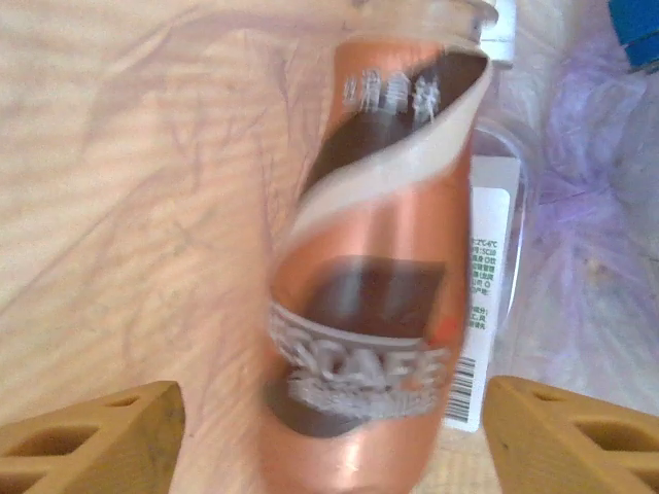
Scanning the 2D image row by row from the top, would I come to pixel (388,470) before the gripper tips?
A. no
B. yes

A

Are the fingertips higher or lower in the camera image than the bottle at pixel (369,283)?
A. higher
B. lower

B

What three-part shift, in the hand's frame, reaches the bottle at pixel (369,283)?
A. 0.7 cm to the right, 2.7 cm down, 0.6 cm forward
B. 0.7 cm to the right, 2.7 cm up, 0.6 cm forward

B

